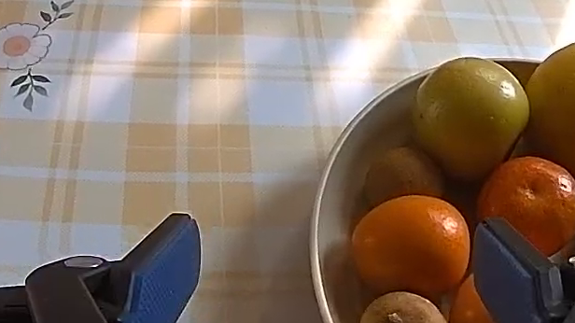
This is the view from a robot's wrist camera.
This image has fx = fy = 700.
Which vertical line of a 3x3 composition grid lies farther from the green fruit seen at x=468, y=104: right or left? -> left
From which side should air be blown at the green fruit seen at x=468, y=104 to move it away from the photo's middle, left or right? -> left
